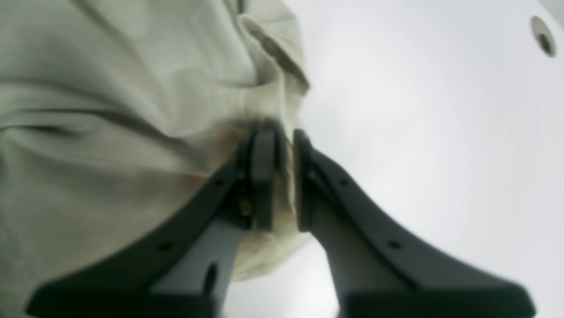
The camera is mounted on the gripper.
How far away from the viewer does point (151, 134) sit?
12.2 centimetres
